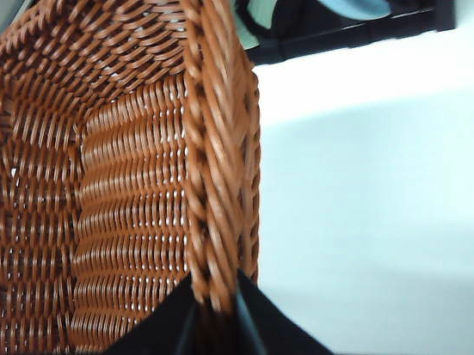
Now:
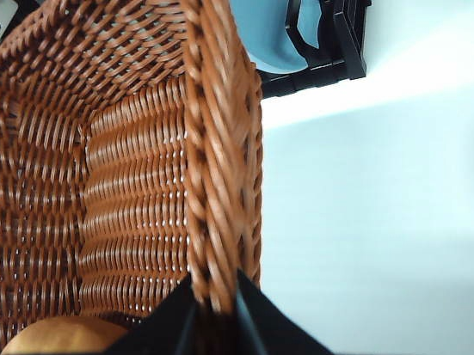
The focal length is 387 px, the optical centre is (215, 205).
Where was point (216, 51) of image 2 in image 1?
moved
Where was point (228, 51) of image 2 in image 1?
moved
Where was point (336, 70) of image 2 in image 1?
[420, 20]
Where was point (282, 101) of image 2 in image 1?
[352, 54]
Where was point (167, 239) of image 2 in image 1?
moved
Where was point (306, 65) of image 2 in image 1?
[386, 13]
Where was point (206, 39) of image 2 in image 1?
moved
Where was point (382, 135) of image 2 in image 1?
[472, 94]
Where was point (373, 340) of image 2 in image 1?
[453, 317]
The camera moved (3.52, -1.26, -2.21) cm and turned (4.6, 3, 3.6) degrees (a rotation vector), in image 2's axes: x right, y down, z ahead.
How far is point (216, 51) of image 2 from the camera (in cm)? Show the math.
Match in image 1: it moved, so can't triangulate
Depth by eye ≈ 11.7 cm
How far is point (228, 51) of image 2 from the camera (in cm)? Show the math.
Match in image 1: it moved, so can't triangulate
Depth by eye ≈ 11.8 cm
